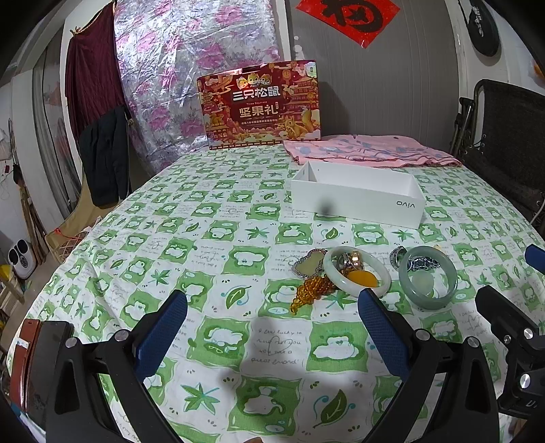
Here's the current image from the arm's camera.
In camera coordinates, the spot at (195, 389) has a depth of eleven centimetres.
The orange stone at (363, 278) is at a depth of seventeen centimetres.
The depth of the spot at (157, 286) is twenty centimetres.
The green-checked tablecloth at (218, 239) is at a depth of twenty-six centimetres.
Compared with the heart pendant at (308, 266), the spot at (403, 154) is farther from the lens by twenty-nine centimetres.
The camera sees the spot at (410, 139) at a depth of sixty-six centimetres.
